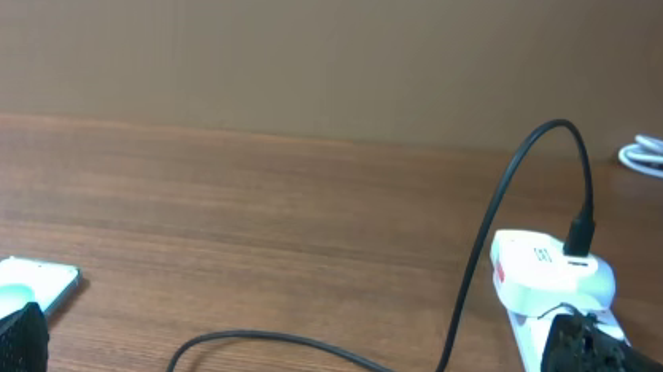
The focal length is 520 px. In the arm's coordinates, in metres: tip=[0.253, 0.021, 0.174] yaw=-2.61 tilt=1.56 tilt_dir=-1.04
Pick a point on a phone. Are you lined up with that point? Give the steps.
Phone: at (21, 282)
Spot straight below the gripper: below the picture
Error right in the picture ≈ -0.195 m
Error up in the picture ≈ 0.223 m
Picture right, in the arm's axes = (cos(yaw), sin(yaw)) = (cos(-2.61), sin(-2.61)) = (-0.862, -0.507)
Picture up, in the arm's axes = (-sin(yaw), cos(yaw)) = (0.507, -0.862)
Move = error right * picture right + error up * picture up = -0.195 * (-0.862, -0.507) + 0.223 * (0.507, -0.862) = (0.281, -0.093) m
Goal = tip + move = (0.253, 0.021) + (0.281, -0.093) = (0.534, -0.072) m
Distance to move = sqrt(0.281^2 + (-0.093)^2) = 0.296 m
Lined up (within 0.02 m)? 0.296 >= 0.02, so no
